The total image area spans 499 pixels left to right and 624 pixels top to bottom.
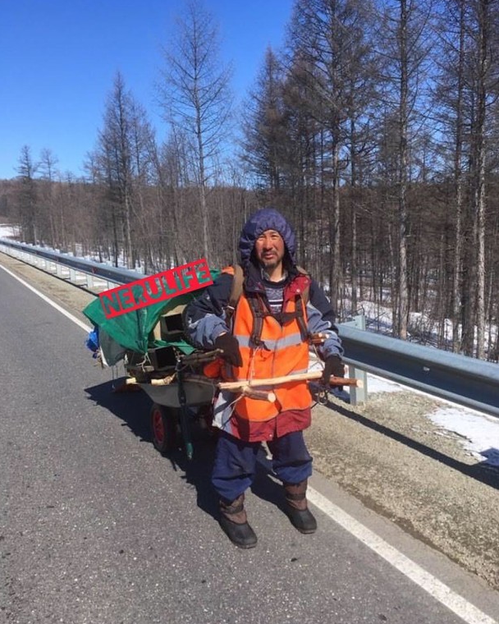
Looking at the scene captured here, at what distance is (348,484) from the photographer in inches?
129

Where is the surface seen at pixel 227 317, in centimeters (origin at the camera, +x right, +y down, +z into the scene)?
(-12, 3, 282)

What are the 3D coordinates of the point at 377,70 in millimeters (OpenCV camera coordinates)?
(3989, -7557, 15984)

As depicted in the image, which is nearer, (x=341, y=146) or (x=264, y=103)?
(x=341, y=146)

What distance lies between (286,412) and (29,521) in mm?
1609

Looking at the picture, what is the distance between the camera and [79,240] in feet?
197

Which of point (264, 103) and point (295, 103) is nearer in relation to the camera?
point (295, 103)

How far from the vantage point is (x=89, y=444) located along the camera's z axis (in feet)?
13.2

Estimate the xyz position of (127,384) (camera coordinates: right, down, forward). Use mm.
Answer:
(-1019, 607, 4262)

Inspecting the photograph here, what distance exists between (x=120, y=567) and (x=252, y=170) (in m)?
28.7

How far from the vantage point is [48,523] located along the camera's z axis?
2902 millimetres

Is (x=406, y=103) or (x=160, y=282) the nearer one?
(x=160, y=282)

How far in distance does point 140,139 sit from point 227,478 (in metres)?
34.2

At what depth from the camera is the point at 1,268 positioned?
76.3ft

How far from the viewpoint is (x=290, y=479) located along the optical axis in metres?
2.88

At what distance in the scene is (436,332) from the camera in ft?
79.0

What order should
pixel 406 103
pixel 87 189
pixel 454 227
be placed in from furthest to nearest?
1. pixel 87 189
2. pixel 454 227
3. pixel 406 103

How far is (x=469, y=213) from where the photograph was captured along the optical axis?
1796 cm

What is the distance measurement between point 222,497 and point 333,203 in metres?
19.8

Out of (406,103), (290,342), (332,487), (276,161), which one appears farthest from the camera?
(276,161)

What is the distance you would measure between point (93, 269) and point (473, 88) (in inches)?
444

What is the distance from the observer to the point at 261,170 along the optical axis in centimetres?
2932

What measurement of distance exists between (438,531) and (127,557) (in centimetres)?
163
